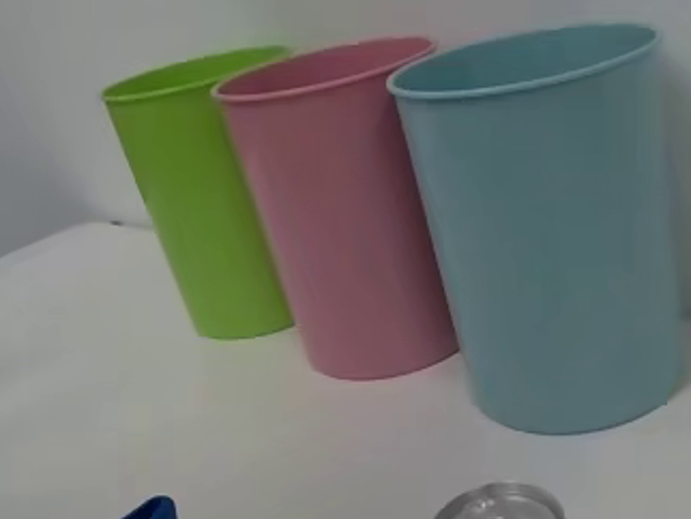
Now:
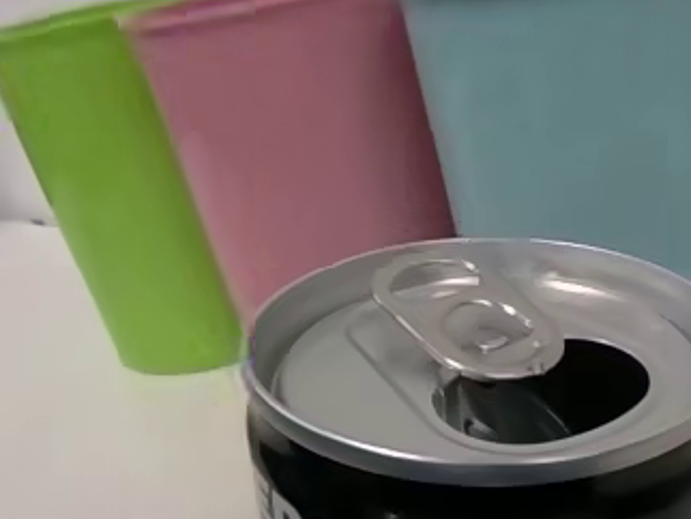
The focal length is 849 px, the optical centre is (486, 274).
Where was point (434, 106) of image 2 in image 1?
[412, 161]
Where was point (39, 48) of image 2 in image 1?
[149, 105]
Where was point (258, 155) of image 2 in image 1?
[302, 185]
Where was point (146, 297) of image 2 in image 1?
[218, 282]
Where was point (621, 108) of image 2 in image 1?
[516, 167]
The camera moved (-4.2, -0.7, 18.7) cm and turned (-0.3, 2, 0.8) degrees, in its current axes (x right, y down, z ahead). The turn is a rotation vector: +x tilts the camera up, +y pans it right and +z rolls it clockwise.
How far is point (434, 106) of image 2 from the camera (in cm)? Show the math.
In image 1: (412, 161)
Lens distortion: small
With the camera's turn undone = (412, 161) rotated by (0.3, -2, -0.8) degrees = (380, 157)
Parallax in x = 380 - 434 = -54 px
Pixels from centre = 380 - 486 = -106 px
Depth = (focal length * move right - pixels from centre * move ahead) / parallax = (849 * (-4.2) - (-106) * 18.7) / (-54) = (-3565.8 - (-1982.2)) / (-54) = -1583.6 / (-54) = 29.3 cm
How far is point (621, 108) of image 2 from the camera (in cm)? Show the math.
In image 1: (516, 167)
Lens distortion: small
With the camera's turn undone = (516, 167) rotated by (0.3, -2, -0.8) degrees = (485, 162)
Parallax in x = 485 - 621 = -136 px
Pixels from centre = 485 - 486 = -1 px
Depth = (focal length * move right - pixels from centre * move ahead) / parallax = (849 * (-4.2) - (-1) * 18.7) / (-136) = (-3565.8 - (-18.7)) / (-136) = -3547.1 / (-136) = 26.1 cm
